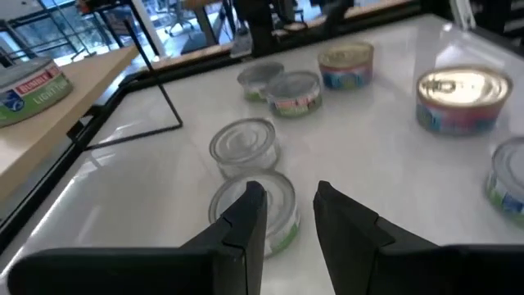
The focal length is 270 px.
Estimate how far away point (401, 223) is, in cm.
23.3
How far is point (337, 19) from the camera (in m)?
0.565
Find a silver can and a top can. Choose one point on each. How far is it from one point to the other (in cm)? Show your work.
Silver can: pixel (244, 150), depth ~ 31.7 cm
Top can: pixel (346, 56), depth ~ 41.2 cm
Gap across the image ~ 21.2 cm
Depth gap = 41.2 - 31.7 = 9.5 cm
Straight-line distance = sqrt(gap across the image**2 + depth gap**2) = sqrt(21.2**2 + 9.5**2) = 23.2 cm
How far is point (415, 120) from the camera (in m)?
0.327
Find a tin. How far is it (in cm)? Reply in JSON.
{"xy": [464, 91], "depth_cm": 27.8}
